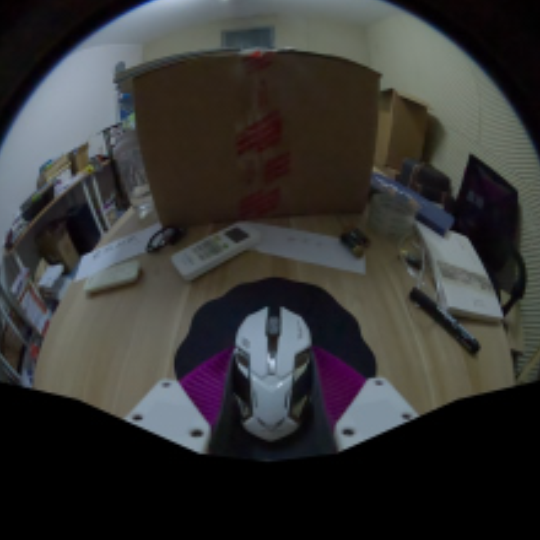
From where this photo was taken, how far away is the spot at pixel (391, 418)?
7.1 cm
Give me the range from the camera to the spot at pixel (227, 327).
22.5 cm
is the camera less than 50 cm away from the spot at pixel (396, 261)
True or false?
true
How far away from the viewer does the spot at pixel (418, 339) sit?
19.8 cm
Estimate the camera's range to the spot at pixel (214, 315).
23.7 cm
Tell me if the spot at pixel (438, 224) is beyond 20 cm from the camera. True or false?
true
